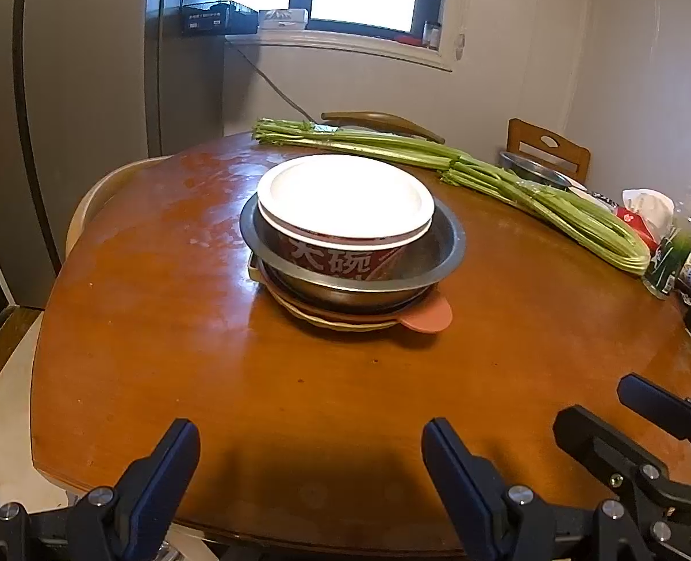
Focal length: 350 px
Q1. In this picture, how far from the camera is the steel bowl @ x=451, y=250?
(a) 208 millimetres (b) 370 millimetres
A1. a

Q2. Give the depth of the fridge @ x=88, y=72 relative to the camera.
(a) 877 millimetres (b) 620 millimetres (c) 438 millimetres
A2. b

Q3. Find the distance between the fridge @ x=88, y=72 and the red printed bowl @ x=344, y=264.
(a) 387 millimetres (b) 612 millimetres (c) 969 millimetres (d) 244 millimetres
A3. c

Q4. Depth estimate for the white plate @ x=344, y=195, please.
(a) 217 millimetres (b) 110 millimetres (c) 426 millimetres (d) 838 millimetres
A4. a

